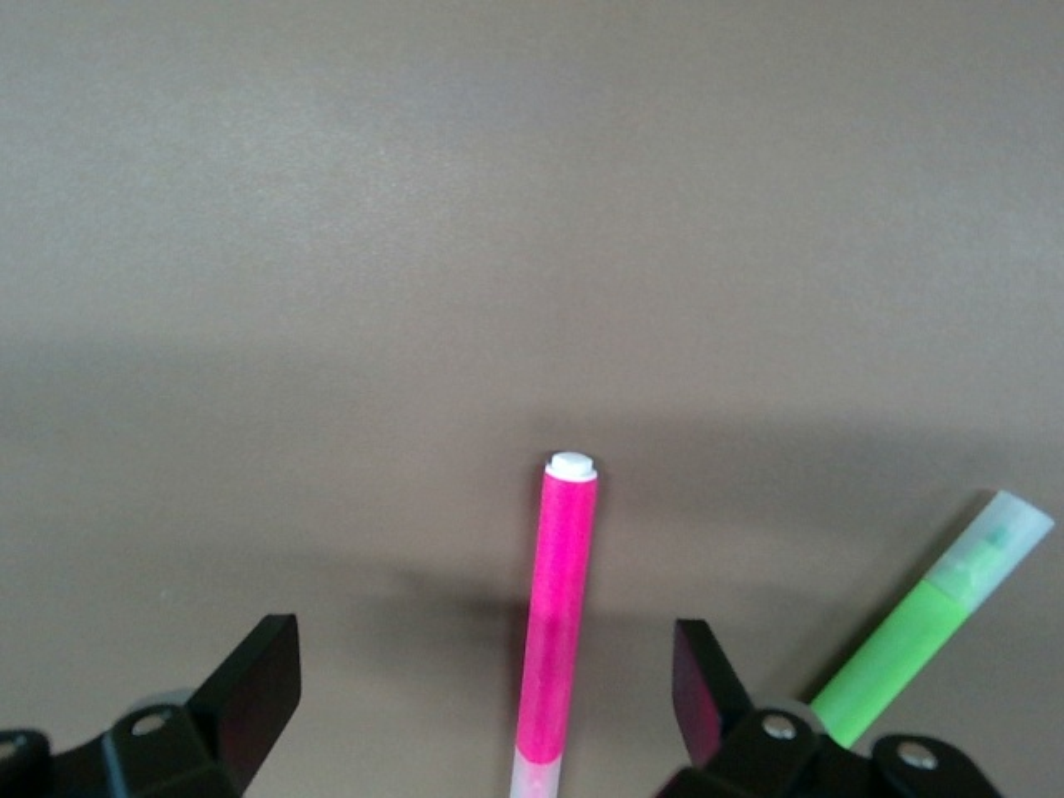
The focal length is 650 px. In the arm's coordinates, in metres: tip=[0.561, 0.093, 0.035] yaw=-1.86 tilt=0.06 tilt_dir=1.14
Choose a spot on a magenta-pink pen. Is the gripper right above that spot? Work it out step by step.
Magenta-pink pen: at (557, 617)
Spot straight below the gripper: (507, 578)
Offset right in the picture: about 0.016 m
Offset up in the picture: about -0.007 m
Picture right, in the arm's axes = (cos(yaw), sin(yaw)) = (cos(-1.86), sin(-1.86)) = (-0.285, -0.958)
Picture up, in the arm's axes = (-sin(yaw), cos(yaw)) = (0.958, -0.285)
Move = offset right * picture right + offset up * picture up = 0.016 * (-0.285, -0.958) + (-0.007) * (0.958, -0.285) = (-0.011, -0.013) m
New position = tip + move = (0.561, 0.093) + (-0.011, -0.013) = (0.550, 0.080) m
Length of the move = sqrt((-0.011)^2 + (-0.013)^2) = 0.017 m
Lined up (within 0.02 m)? 0.017 < 0.02, so yes
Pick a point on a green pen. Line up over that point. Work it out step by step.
Green pen: at (931, 624)
Spot straight below the gripper: (507, 578)
Offset right in the picture: about 0.125 m
Offset up in the picture: about -0.010 m
Picture right, in the arm's axes = (cos(yaw), sin(yaw)) = (cos(-1.86), sin(-1.86)) = (-0.285, -0.958)
Picture up, in the arm's axes = (-sin(yaw), cos(yaw)) = (0.958, -0.285)
Move = offset right * picture right + offset up * picture up = 0.125 * (-0.285, -0.958) + (-0.010) * (0.958, -0.285) = (-0.045, -0.117) m
New position = tip + move = (0.561, 0.093) + (-0.045, -0.117) = (0.516, -0.024) m
Length of the move = sqrt((-0.045)^2 + (-0.117)^2) = 0.125 m
Already lined up (within 0.02 m)? 0.125 >= 0.02, so no
